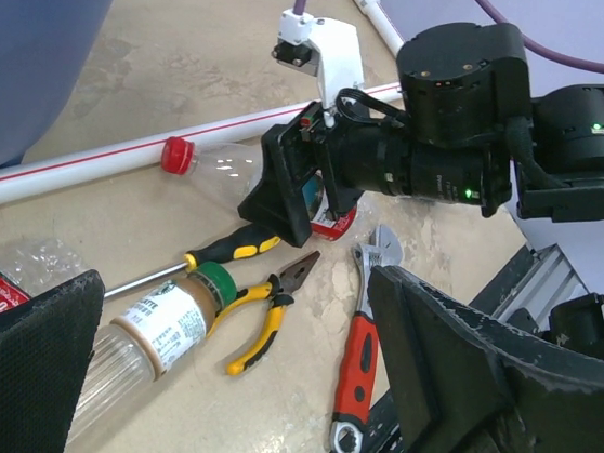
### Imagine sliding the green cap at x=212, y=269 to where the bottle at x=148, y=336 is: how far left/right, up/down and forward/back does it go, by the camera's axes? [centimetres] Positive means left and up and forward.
[+3.6, -3.6, -5.8]

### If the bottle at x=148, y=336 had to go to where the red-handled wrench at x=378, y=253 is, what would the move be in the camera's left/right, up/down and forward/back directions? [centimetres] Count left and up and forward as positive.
[-20.3, +3.1, +20.6]

